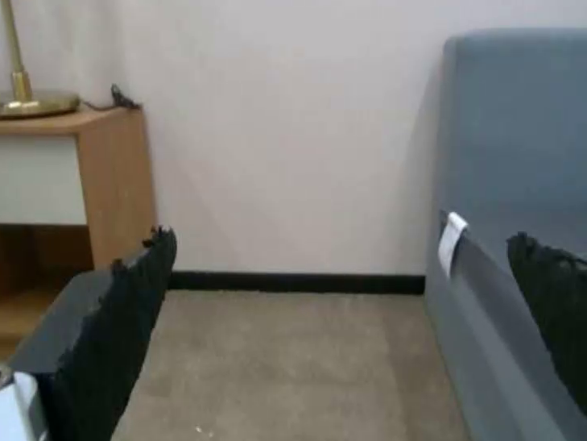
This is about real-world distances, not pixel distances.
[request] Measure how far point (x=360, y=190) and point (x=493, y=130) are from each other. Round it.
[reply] 37 cm
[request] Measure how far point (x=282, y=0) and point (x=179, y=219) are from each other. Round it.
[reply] 56 cm
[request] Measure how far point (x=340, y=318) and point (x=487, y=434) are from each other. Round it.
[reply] 52 cm
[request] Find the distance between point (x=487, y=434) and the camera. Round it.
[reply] 63 cm
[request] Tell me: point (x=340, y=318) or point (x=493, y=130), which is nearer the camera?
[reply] Point (x=493, y=130)
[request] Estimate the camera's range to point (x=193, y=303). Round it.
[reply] 119 cm
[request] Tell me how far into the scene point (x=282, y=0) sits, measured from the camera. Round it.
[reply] 106 cm
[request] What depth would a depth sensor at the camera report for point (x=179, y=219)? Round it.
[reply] 121 cm
